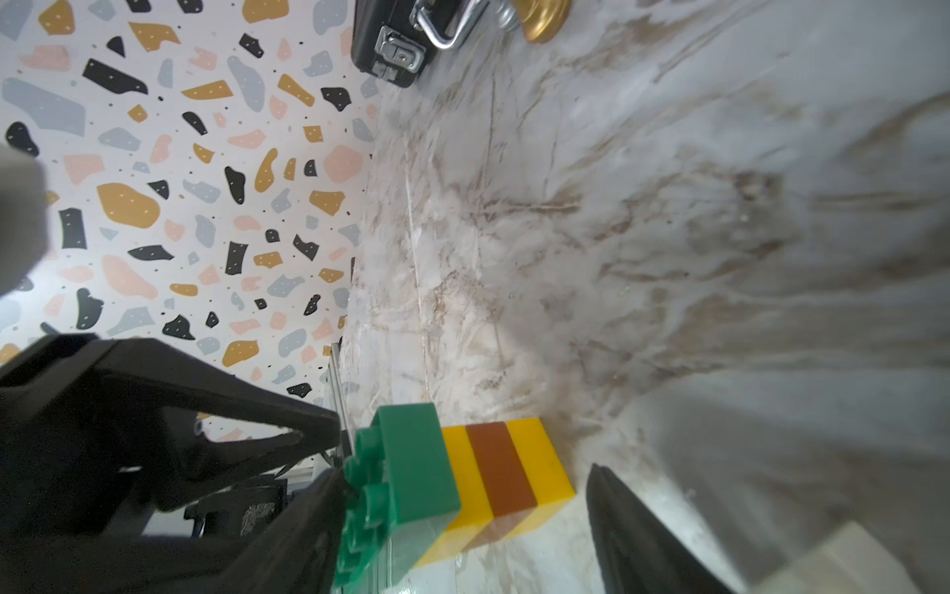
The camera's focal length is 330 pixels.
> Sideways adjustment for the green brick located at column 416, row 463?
Left 0.016 meters
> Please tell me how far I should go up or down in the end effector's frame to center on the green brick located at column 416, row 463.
Up 0.004 meters
